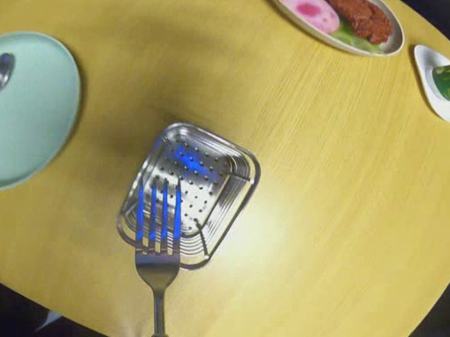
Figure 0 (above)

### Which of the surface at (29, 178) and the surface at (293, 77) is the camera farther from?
Of the pair the surface at (29, 178) and the surface at (293, 77), the one farther out is the surface at (293, 77).

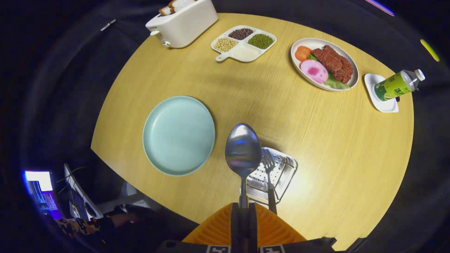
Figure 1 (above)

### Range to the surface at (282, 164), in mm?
From the lens, the surface at (282, 164) is about 295mm away.

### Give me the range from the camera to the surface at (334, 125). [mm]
The scene depth at the surface at (334, 125) is 295mm.

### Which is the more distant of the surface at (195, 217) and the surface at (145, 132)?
Of the surface at (195, 217) and the surface at (145, 132), the one farther from the camera is the surface at (145, 132).

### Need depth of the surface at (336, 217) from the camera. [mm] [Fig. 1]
By my estimate, the surface at (336, 217) is 239mm from the camera.

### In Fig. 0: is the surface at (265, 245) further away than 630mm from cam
No

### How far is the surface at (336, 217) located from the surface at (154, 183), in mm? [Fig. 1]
The distance from the surface at (336, 217) to the surface at (154, 183) is 505mm.

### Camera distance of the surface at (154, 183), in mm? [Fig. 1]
Seen from the camera, the surface at (154, 183) lies at a depth of 366mm.

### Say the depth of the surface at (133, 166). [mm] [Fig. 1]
The scene depth at the surface at (133, 166) is 396mm.

